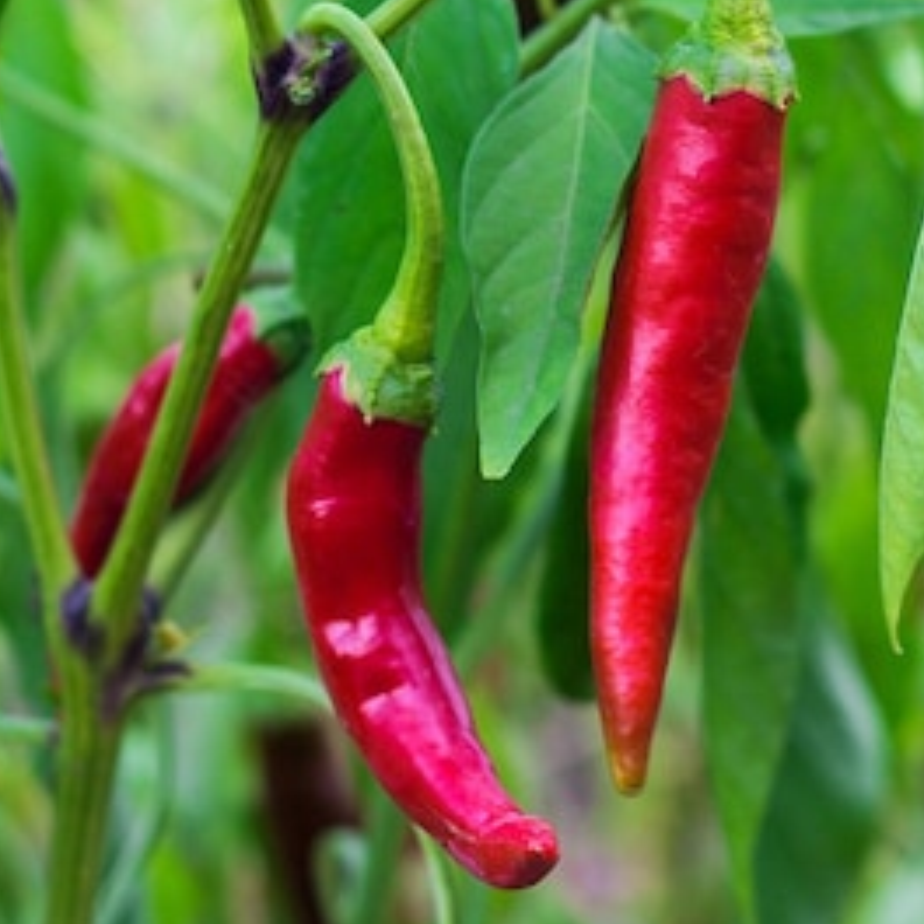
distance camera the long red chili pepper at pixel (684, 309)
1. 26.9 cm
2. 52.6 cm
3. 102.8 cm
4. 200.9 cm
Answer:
2
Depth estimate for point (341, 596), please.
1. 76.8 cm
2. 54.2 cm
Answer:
2
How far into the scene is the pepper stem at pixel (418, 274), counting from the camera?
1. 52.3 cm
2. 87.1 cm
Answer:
1
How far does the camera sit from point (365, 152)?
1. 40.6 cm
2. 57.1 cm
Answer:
2
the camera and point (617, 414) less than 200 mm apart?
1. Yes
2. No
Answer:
2
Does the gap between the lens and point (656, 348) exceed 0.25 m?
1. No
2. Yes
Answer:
2
